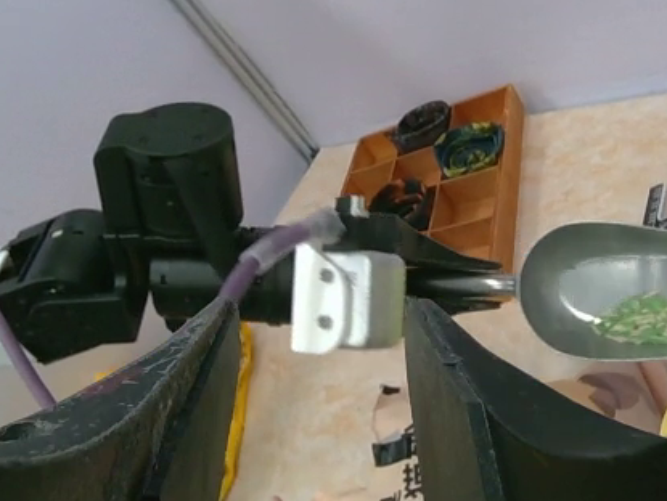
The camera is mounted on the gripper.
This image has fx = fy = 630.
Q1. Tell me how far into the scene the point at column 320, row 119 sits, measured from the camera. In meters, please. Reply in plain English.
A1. The point at column 320, row 119 is at a depth of 1.160m.

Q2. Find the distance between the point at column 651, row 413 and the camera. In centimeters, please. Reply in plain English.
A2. The camera sees the point at column 651, row 413 at a depth of 47.2cm.

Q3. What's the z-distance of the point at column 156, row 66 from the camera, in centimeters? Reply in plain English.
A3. The point at column 156, row 66 sits 101.9cm from the camera.

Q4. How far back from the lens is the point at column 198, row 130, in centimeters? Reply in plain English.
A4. The distance between the lens and the point at column 198, row 130 is 31.7cm.

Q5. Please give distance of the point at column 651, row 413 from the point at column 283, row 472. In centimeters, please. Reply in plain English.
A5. Going straight from the point at column 651, row 413 to the point at column 283, row 472 covers 40.3cm.

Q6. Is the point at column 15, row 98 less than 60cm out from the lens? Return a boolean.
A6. false

